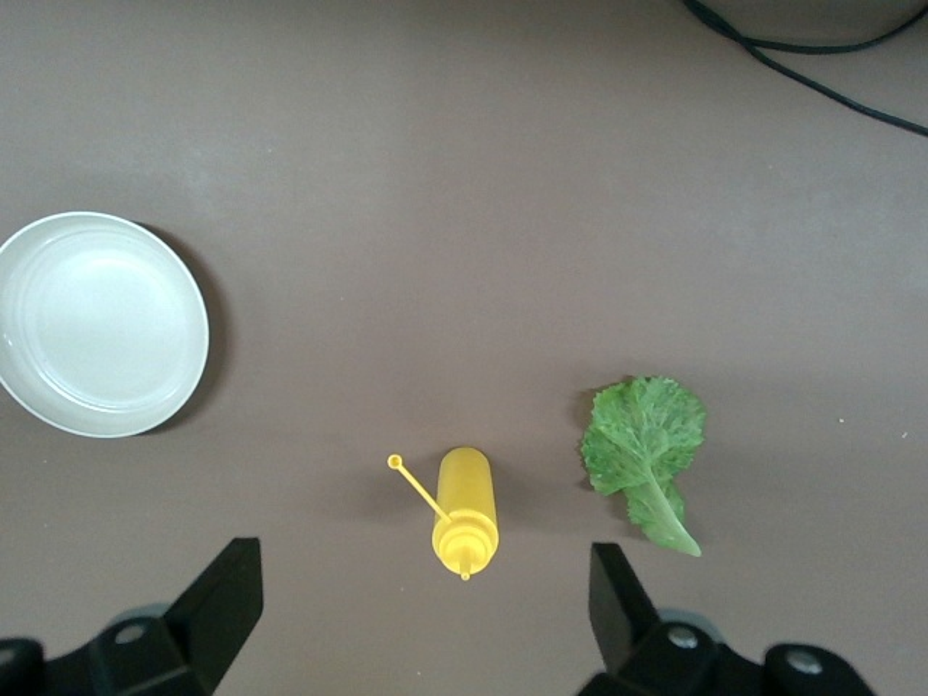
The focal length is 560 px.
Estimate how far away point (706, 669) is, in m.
0.096
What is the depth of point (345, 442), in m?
0.530
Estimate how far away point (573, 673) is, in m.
0.574
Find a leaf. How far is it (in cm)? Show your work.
Location: (647, 448)
Edge pixels: (639, 528), (644, 377)
Size in pixels = √((644 - 639)² + (528 - 377)²) = 151 px
True size ≈ 14.3 cm
Depth = focal length × true size / size in pixels = 560 × 14.3 / 151 = 53.0 cm
